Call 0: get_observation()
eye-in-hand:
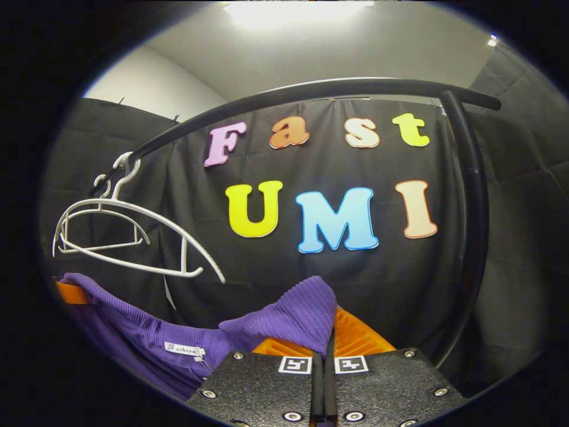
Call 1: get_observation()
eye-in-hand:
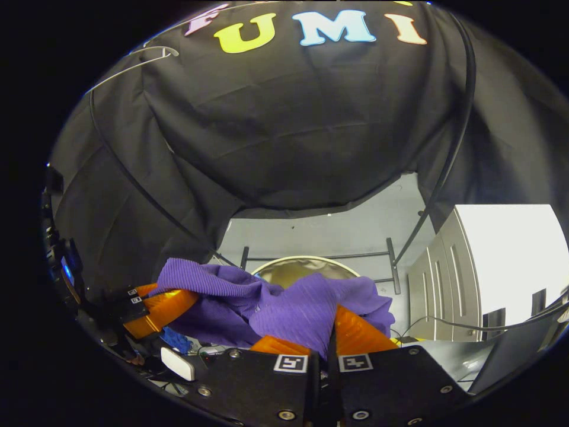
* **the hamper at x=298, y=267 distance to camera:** 519 millimeters
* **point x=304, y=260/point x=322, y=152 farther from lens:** point x=322, y=152
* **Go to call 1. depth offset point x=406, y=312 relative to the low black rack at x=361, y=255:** -284 millimeters
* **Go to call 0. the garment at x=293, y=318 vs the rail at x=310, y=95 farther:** the rail
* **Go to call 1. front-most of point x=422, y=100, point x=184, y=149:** point x=422, y=100
